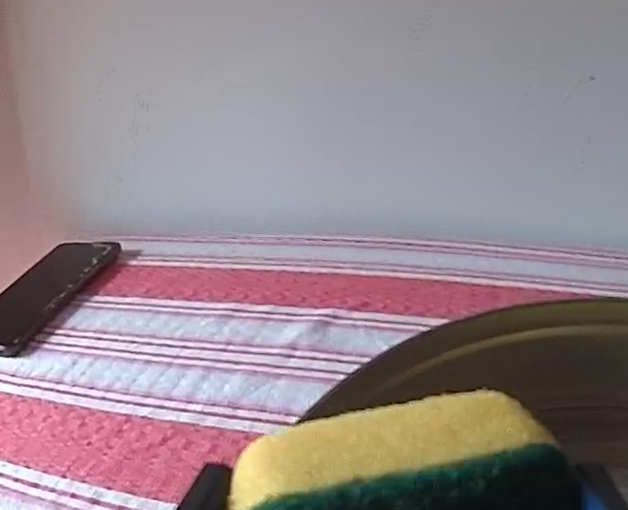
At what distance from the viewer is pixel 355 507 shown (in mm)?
88

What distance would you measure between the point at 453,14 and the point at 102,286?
1.069ft

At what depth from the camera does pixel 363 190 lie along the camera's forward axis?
46.2 cm

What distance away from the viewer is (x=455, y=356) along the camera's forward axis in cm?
22.1

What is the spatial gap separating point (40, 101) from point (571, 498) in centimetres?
54.7

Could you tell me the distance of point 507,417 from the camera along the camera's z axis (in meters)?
0.10

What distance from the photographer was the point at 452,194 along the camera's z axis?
44.5 centimetres

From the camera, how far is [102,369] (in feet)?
1.07

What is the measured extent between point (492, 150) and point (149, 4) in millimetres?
300

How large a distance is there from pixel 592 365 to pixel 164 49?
0.40 metres

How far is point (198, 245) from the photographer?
47.9 cm

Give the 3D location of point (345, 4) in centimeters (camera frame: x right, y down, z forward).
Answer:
(1.8, -18.6, 40.3)

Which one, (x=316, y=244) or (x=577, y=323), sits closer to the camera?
(x=577, y=323)

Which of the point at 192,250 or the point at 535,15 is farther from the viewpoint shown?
the point at 192,250

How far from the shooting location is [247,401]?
29.0 cm

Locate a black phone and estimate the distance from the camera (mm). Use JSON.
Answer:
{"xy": [37, 298], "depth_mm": 403}

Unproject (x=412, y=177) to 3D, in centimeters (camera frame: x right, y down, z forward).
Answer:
(7.6, -6.1, 44.7)

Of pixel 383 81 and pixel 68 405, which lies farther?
pixel 383 81
